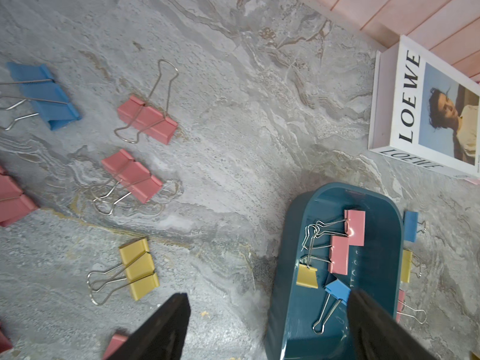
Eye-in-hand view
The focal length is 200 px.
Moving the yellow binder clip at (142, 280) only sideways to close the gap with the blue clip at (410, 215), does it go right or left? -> right
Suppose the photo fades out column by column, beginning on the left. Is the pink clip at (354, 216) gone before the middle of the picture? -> no
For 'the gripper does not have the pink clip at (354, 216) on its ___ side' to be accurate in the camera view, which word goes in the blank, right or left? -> left
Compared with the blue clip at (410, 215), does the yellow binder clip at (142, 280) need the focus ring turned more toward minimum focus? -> yes
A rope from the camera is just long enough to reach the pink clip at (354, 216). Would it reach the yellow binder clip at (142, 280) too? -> yes
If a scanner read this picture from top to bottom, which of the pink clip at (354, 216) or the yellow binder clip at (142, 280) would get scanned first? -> the pink clip
